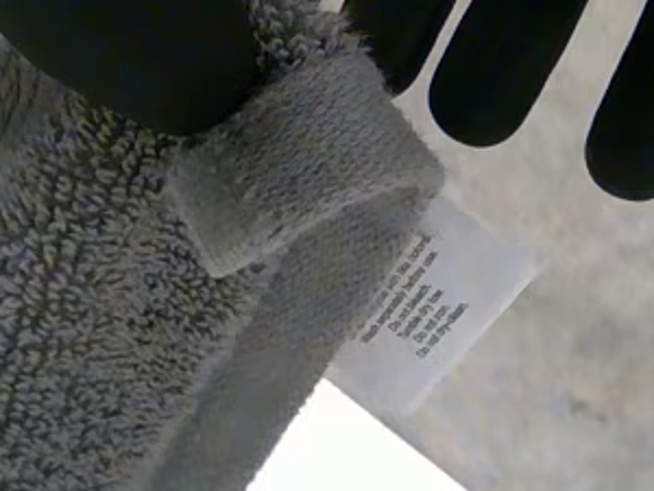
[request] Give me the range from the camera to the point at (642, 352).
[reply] About 0.606 meters
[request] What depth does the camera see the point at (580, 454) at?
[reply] About 0.636 meters
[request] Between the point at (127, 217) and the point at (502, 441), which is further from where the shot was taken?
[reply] The point at (502, 441)
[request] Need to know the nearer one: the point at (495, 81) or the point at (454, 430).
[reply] The point at (495, 81)
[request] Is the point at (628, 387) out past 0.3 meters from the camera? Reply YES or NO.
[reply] YES
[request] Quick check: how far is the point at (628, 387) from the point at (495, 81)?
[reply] About 0.527 meters
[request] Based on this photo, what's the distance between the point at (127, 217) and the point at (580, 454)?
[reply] About 0.582 meters
